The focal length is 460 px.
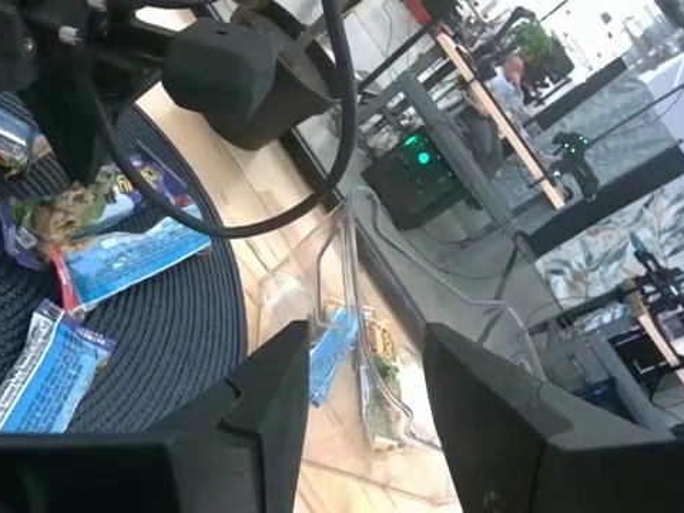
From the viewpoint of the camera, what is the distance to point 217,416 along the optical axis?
6.1 centimetres

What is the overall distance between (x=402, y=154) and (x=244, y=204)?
2556 mm

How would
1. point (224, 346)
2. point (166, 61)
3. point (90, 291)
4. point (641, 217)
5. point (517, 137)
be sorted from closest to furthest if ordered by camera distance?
point (166, 61)
point (90, 291)
point (224, 346)
point (517, 137)
point (641, 217)

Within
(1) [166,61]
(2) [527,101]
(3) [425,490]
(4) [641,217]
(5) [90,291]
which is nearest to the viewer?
(1) [166,61]

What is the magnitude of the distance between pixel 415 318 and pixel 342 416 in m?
0.204

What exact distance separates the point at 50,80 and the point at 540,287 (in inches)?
173.09

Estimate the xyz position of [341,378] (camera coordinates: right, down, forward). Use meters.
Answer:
(-0.001, 0.093, 0.355)

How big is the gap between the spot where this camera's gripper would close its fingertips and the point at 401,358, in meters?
0.359

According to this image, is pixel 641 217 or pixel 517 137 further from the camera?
pixel 641 217

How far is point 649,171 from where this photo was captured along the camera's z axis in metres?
3.364

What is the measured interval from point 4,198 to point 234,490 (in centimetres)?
26.2

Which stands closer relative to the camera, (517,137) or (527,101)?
(517,137)

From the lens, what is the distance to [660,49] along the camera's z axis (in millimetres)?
3017

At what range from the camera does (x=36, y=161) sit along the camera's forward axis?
26.5cm

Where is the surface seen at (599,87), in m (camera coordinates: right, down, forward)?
(1.692, -1.113, 3.102)

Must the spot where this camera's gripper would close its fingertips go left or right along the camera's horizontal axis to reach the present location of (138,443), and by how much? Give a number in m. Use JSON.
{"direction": "left", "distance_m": 0.022}

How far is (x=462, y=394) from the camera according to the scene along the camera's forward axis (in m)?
0.083

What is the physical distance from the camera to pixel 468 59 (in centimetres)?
284.3

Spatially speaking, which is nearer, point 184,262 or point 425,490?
point 184,262

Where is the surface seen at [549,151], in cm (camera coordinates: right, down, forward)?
(133.1, -67.4, 302.3)

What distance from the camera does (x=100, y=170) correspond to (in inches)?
10.68

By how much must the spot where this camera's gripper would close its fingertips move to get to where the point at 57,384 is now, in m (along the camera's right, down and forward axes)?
(-0.133, 0.037, 0.089)

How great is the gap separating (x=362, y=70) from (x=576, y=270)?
7.634 ft

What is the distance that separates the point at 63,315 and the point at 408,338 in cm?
35.0

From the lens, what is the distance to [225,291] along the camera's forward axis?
33.0 cm

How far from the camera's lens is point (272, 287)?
1.224ft

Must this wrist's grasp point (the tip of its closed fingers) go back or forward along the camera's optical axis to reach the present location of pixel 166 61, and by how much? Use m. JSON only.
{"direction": "forward", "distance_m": 0.090}
